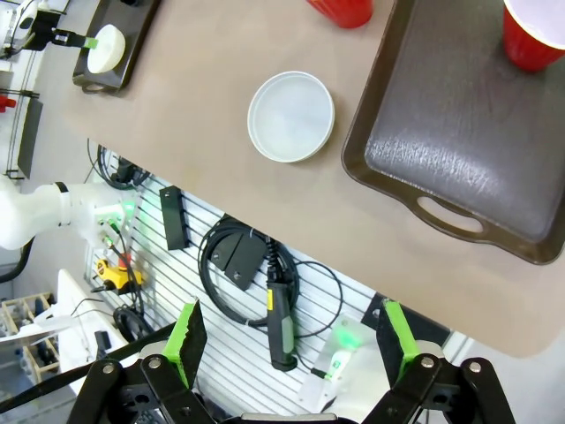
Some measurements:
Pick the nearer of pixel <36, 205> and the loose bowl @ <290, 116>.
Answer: the loose bowl @ <290, 116>
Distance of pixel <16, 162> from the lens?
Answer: approx. 104.6in
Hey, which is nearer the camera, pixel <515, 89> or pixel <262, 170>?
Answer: pixel <515, 89>
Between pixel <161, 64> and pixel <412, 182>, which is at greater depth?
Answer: pixel <161, 64>
